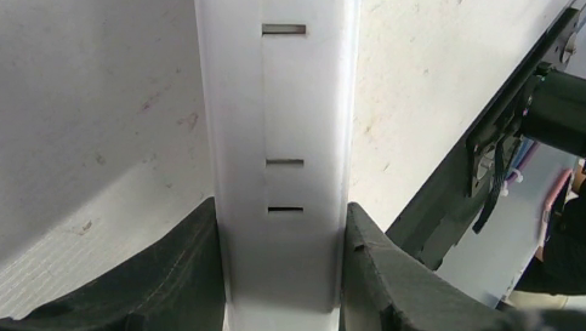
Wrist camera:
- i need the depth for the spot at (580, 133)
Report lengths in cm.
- 40.2 cm
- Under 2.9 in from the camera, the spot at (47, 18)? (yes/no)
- No
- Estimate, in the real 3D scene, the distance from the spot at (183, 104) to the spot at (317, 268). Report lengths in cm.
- 7.1 cm
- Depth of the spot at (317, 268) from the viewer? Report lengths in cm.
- 12.7 cm
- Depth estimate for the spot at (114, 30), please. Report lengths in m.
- 0.137 m
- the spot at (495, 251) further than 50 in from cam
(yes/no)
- No
